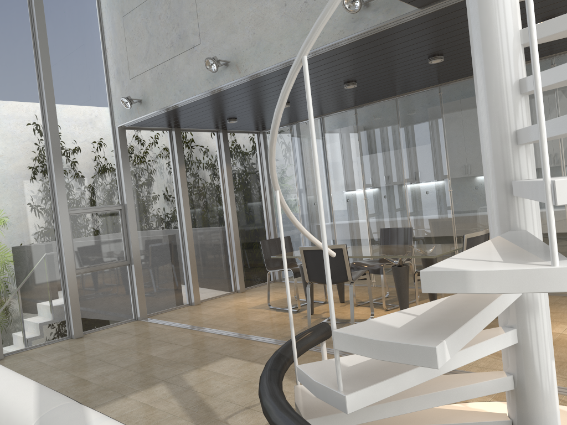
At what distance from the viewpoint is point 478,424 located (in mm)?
2081

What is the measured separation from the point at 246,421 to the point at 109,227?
13.7 feet

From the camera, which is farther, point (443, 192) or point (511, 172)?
point (443, 192)

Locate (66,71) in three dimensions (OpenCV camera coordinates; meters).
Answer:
(-2.82, -1.84, 6.37)

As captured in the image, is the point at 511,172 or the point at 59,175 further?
the point at 59,175

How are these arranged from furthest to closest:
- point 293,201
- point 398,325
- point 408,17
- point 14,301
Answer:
1. point 293,201
2. point 14,301
3. point 408,17
4. point 398,325

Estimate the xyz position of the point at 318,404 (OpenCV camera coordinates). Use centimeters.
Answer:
(14, 77, 195)

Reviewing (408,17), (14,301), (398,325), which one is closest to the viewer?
(398,325)

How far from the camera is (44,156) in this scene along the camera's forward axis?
6.11 meters

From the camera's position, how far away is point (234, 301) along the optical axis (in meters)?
7.43

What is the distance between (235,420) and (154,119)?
14.5 ft

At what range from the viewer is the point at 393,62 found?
4.96m

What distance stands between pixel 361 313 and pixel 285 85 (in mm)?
4572

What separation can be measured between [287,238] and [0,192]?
363 cm

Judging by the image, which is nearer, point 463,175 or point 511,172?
point 511,172

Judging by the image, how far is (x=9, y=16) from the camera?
5926mm

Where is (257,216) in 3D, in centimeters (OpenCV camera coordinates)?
(-46, 6, 862)

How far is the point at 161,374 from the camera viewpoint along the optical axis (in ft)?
14.4

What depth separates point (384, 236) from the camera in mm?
6490

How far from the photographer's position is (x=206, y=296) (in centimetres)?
774

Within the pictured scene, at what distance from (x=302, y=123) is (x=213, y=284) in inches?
118

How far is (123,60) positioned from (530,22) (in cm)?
617

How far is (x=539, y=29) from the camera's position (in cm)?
191
